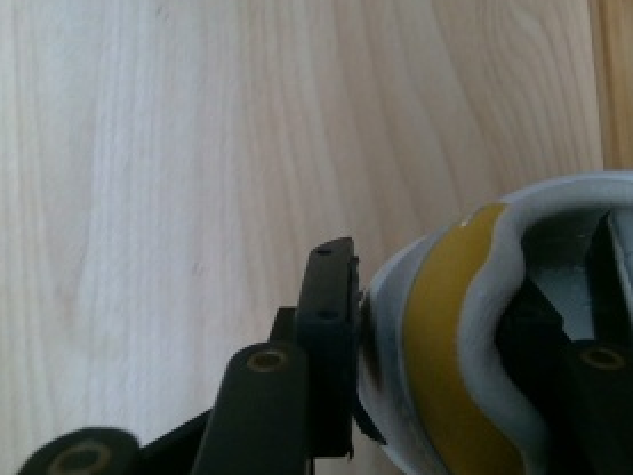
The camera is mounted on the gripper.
Nearer to camera: pixel (481, 323), or pixel (293, 53)?

pixel (481, 323)

is pixel (161, 42) further away than 29 cm from cam

no

Depth to pixel (71, 400), please. Give it in centimetres.

16

Determine whether pixel (396, 33) is located at a distance greater than 40 cm from the camera.

no

